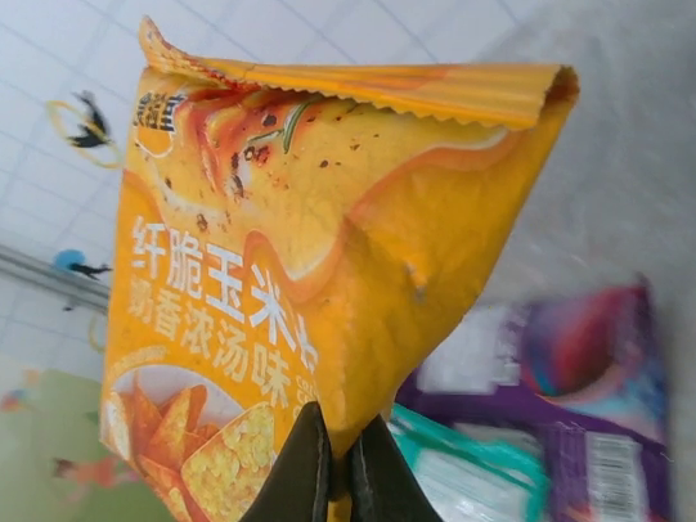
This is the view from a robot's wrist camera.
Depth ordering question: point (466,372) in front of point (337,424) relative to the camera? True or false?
false
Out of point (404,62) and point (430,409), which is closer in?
point (430,409)
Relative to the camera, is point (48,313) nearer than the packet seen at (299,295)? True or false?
false
